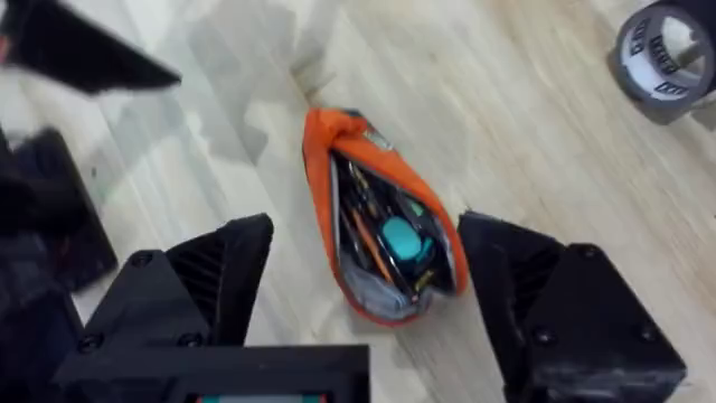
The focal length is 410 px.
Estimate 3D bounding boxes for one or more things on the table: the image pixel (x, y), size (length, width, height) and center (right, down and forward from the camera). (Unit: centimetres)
orange pencil case: [391, 244]; [21.0, 11.4, 9.8]; [2.2, 0.6, 39.4] cm

